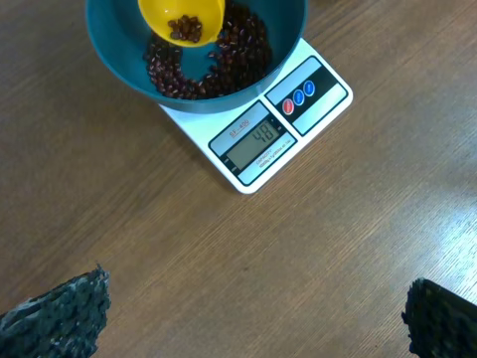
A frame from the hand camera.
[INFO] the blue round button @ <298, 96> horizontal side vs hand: Right.
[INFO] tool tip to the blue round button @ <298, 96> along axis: 253 mm.
